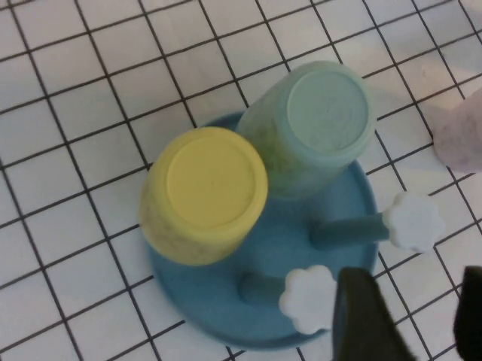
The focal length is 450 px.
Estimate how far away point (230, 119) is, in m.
0.379
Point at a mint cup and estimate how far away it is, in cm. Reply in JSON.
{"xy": [316, 128], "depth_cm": 23.5}
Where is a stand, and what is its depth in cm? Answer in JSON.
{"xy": [350, 198], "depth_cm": 38.6}
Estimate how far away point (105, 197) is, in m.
0.361
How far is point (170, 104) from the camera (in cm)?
38.6
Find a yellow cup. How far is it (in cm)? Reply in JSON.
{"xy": [207, 189], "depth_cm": 22.6}
